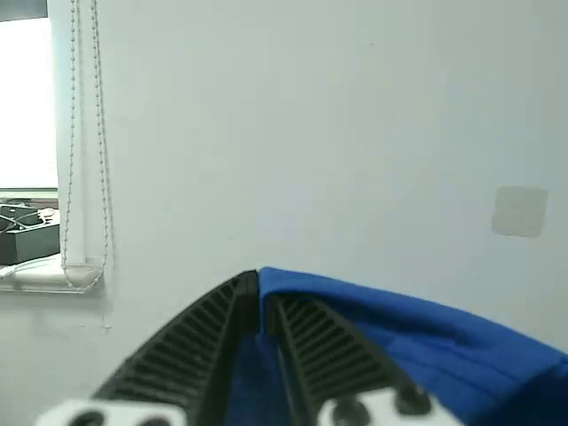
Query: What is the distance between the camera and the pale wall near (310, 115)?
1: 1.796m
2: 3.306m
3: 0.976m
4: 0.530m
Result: 4
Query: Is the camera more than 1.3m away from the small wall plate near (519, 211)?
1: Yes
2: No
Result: 2
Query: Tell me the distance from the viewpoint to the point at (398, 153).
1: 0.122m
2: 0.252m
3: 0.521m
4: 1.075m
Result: 3
